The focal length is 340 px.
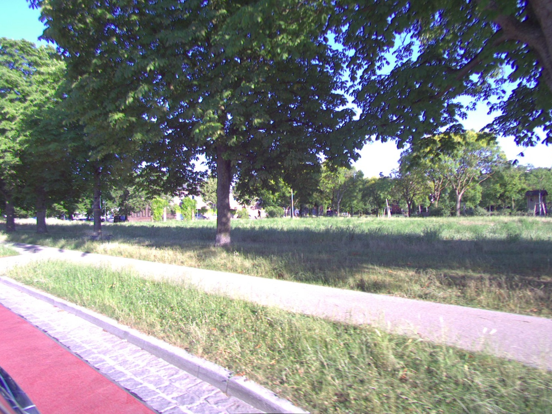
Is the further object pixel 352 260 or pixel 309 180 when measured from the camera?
pixel 309 180

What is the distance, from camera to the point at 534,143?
11.5 meters

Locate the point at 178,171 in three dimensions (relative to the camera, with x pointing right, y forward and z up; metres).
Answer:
(-4.22, 14.82, 1.50)

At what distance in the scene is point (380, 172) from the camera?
41.9 metres

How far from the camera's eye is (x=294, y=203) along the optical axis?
5013 centimetres

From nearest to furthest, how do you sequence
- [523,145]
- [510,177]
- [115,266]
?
[115,266] < [523,145] < [510,177]

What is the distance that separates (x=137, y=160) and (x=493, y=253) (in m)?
12.3

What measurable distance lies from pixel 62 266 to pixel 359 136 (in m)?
8.24

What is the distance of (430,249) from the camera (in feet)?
34.7

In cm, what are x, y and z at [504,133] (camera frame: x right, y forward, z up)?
(830, 1255, 258)

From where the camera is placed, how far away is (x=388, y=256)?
871 cm

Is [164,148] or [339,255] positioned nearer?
[339,255]

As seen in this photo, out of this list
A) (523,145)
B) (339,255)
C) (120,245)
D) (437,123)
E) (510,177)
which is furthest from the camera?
(510,177)

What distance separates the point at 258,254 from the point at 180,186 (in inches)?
256

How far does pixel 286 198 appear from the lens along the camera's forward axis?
2010 inches

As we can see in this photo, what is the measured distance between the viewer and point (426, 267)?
710 cm

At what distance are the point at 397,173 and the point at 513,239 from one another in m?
34.5

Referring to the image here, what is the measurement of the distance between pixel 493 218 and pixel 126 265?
29.2m

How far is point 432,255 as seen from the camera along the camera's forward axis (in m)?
8.98

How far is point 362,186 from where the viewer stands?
52.9 metres

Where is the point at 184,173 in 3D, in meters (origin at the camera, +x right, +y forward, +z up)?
(-4.00, 14.99, 1.43)

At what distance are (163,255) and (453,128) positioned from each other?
34.7 ft

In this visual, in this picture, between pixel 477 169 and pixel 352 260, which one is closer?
pixel 352 260
